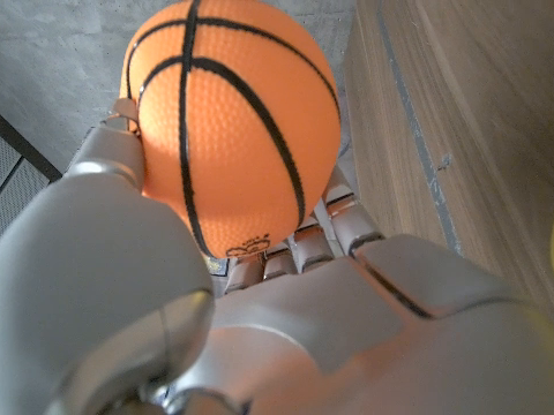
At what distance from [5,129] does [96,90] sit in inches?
23.40

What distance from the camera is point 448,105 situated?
32.6cm

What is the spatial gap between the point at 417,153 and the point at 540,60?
17.0cm

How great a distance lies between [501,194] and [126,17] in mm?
986

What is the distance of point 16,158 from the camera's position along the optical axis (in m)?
1.101

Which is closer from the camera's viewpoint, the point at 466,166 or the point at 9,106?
the point at 466,166

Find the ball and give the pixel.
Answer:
(230, 121)

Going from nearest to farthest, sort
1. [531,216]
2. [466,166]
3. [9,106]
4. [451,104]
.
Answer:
[531,216], [466,166], [451,104], [9,106]

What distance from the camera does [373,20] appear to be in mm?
601

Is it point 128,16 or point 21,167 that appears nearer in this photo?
point 128,16

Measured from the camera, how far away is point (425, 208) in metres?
0.360

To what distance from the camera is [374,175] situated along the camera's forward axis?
0.548 meters

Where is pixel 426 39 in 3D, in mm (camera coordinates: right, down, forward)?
(192, -203, 380)

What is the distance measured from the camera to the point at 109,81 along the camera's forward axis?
0.906 m

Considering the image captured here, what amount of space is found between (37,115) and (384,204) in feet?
4.765

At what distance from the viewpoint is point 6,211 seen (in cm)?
104.9

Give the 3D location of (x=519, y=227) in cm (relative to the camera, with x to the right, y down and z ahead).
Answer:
(18.3, 1.5, 22.9)

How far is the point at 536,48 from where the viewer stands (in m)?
0.225
